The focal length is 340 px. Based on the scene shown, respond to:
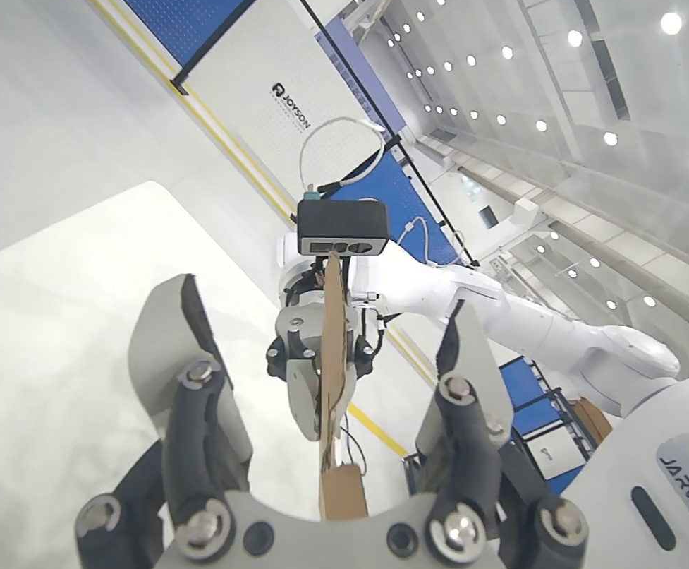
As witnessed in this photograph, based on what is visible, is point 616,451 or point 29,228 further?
point 29,228

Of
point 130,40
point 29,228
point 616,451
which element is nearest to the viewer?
point 616,451

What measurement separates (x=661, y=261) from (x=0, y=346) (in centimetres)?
575.2

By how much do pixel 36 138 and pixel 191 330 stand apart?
1672 millimetres

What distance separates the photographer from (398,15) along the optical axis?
21.021 ft

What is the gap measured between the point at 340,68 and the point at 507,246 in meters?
4.57

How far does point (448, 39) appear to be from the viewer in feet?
20.54

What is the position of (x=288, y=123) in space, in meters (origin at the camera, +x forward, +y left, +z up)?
(2.750, 0.455, 1.291)

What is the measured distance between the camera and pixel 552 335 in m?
0.55

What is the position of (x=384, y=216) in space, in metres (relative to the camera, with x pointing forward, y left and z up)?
(0.244, -0.028, 0.048)

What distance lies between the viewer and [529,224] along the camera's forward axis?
5758mm

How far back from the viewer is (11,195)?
3.271 feet

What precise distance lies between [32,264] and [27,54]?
1.83 m

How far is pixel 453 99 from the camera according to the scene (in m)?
6.98

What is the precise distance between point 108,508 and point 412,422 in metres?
2.90

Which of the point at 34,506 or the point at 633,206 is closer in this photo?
the point at 34,506

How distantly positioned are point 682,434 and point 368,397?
6.968 ft

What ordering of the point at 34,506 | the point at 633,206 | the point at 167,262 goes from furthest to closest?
the point at 633,206 → the point at 167,262 → the point at 34,506

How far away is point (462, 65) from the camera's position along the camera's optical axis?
250.77 inches

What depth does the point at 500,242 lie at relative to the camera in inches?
237.53

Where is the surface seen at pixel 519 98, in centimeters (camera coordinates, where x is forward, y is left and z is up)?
(558.7, -285.2, 302.9)

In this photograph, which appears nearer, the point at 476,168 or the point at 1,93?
the point at 1,93

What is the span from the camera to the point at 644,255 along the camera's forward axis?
429.0 centimetres
